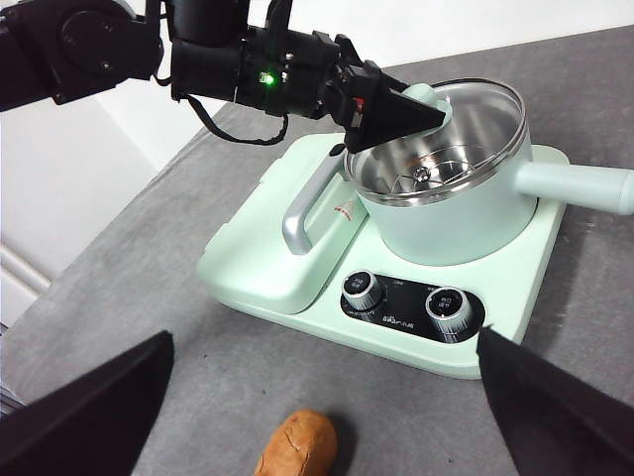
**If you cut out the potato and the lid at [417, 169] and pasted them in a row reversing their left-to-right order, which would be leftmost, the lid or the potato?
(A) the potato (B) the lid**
B

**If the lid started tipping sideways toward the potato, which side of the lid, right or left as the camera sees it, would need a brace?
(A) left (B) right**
A

